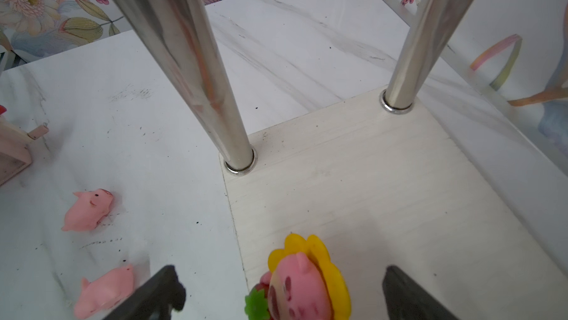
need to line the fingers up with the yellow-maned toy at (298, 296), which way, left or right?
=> Right.
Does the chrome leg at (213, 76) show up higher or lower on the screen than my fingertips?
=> Higher.
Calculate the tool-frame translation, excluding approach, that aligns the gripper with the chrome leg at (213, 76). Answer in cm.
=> Left by 3.1 cm; up by 7.3 cm.
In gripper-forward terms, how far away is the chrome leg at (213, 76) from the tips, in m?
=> Around 0.050 m.
